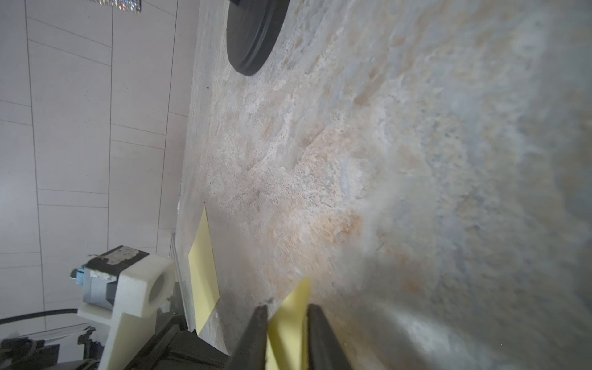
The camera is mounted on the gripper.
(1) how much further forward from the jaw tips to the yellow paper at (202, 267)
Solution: 197 millimetres
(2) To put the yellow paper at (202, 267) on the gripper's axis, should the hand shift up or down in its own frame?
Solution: Down
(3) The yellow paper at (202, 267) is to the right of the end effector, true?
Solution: No
